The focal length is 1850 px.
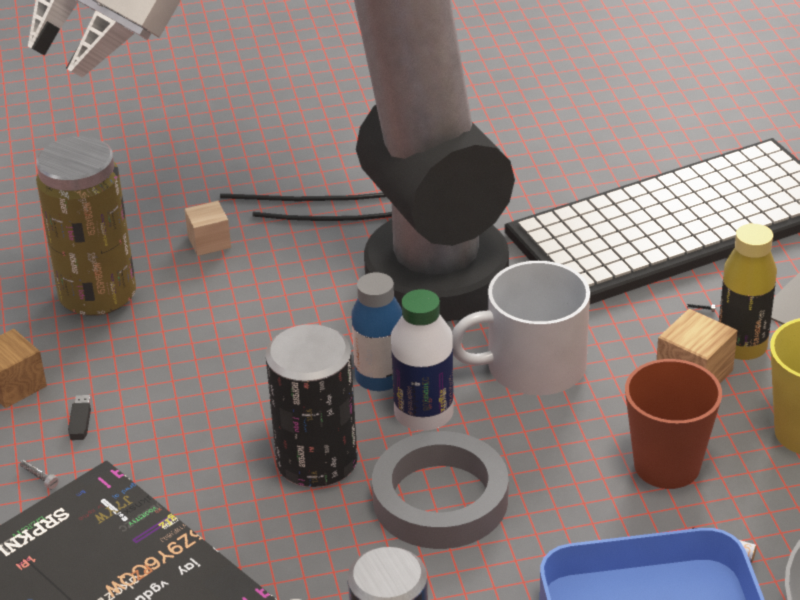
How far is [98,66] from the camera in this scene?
6.534ft

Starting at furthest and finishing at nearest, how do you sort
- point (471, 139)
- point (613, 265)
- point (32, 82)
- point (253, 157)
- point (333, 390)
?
point (32, 82) → point (253, 157) → point (613, 265) → point (471, 139) → point (333, 390)

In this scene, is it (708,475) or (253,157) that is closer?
(708,475)

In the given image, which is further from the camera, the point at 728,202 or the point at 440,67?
the point at 728,202

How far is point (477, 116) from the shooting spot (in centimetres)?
189.3

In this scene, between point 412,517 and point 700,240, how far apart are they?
44.1cm

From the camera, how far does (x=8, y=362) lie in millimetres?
1548

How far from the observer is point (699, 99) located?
6.250 ft

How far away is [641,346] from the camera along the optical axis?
1.603 metres

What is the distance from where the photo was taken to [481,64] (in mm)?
1971

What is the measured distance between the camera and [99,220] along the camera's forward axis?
1593 mm

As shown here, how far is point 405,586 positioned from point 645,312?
1.662ft

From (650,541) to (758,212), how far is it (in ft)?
1.486

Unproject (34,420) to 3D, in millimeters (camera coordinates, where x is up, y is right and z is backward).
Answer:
(-101, -307, -1553)

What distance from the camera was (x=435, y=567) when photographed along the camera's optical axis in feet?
4.623

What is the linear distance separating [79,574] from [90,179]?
35.8 cm

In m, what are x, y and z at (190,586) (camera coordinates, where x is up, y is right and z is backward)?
(-0.213, -0.156, -1.373)
